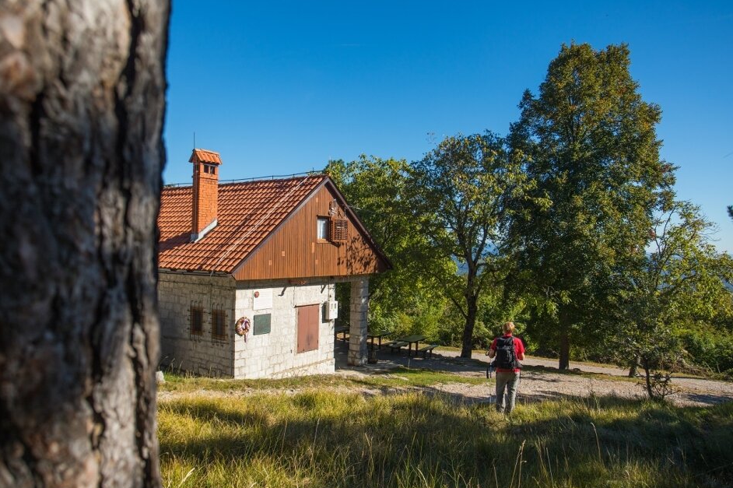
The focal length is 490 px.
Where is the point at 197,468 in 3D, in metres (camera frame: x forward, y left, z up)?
(3.80, 1.32, -1.74)

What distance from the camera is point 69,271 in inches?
45.3

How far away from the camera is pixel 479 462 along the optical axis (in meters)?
4.78

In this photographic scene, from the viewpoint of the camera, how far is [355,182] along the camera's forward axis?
2692cm

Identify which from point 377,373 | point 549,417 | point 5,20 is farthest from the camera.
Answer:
point 377,373

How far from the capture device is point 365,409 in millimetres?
6799

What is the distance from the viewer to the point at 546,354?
3403 centimetres

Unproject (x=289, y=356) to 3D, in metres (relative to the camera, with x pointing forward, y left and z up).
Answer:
(15.99, 2.50, -3.66)

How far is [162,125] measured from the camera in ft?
4.78

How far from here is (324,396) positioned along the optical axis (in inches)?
311

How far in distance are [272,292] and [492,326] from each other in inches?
929

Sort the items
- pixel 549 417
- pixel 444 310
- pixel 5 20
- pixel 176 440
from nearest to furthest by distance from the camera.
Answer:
pixel 5 20, pixel 176 440, pixel 549 417, pixel 444 310

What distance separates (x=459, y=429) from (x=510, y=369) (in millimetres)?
3347

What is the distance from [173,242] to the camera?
1639 cm

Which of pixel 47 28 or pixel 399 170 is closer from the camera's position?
pixel 47 28

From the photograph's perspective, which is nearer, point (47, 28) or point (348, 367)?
point (47, 28)

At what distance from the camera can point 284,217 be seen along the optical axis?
50.0ft

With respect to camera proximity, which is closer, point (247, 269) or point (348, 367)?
point (247, 269)

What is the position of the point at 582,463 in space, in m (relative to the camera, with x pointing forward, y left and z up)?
(4.63, -2.06, -2.10)

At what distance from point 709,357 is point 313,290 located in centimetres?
2352

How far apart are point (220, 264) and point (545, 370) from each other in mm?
14590

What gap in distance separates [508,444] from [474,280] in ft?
54.9

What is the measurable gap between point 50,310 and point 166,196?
792 inches
